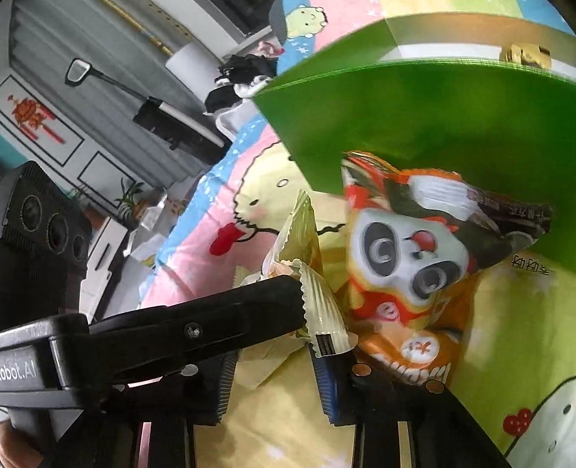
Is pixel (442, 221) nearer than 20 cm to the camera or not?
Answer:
yes
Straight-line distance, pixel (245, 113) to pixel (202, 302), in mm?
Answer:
about 489 mm
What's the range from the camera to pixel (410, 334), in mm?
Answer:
about 71 mm
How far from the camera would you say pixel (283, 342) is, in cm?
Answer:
about 11.1 cm
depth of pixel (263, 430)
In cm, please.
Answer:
about 9.9 cm
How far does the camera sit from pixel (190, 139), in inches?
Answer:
about 43.0 in
